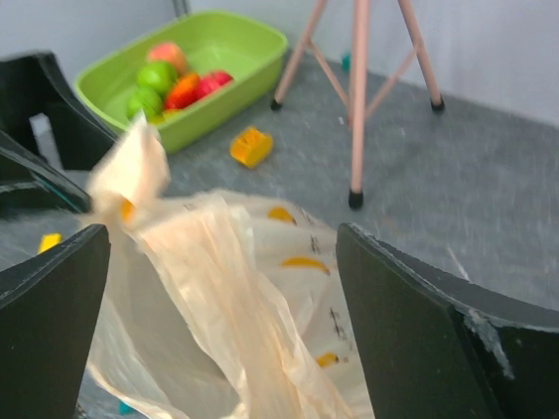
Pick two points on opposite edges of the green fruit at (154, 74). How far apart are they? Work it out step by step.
Real size ≈ 6.4 cm
Edges: (141, 68), (173, 83)
Apparent size = √((173 − 141)² + (83 − 68)²) = 35 px
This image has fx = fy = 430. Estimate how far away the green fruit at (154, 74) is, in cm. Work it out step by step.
Depth = focal length × real size ÷ apparent size = 430 × 6.4 ÷ 35 = 78.6 cm
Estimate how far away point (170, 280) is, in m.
0.247
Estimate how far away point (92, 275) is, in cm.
12.9
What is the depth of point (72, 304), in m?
0.113
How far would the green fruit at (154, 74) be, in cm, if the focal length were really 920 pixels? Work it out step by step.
Depth = focal length × real size ÷ apparent size = 920 × 6.4 ÷ 35 = 168.2 cm
